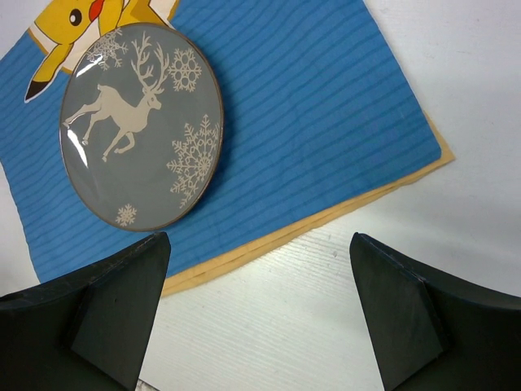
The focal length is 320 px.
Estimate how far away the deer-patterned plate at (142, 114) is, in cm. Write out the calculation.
Physical size ≈ 21.0 cm
Edge pixels: (141, 24), (141, 230)
Size in pixels = 230 − 24 = 206 px
Distance from the camera = focal length × physical size / size in pixels = 320 × 21.0 / 206 = 32.6 cm
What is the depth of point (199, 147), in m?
0.31
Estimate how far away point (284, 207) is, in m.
0.29
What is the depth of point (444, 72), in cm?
24.5
